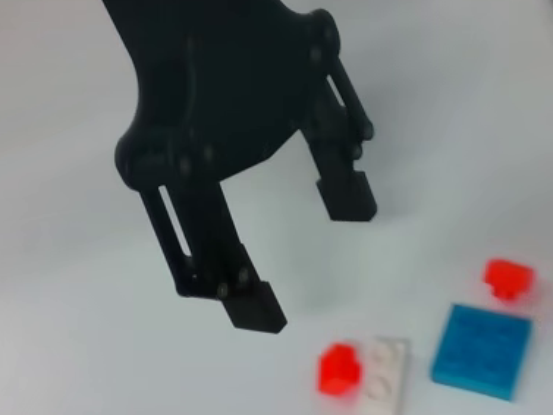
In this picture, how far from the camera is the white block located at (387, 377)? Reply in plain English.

The white block located at (387, 377) is at a depth of 339 millimeters.

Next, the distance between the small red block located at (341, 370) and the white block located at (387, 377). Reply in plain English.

Measured in 3D, the distance from the small red block located at (341, 370) to the white block located at (387, 377) is 19 millimeters.

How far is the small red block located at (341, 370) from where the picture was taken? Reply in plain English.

The small red block located at (341, 370) appears at a camera distance of 338 millimeters.

